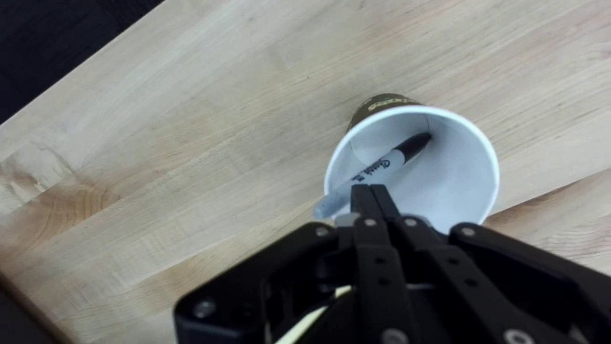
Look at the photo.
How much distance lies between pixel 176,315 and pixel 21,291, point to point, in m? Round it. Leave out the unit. 0.44
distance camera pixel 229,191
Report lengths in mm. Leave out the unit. 319
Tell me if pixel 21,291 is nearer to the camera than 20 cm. No.
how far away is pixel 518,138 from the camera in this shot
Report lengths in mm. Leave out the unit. 275
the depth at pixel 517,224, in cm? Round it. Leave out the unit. 30
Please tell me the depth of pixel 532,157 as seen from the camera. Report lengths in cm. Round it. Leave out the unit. 28
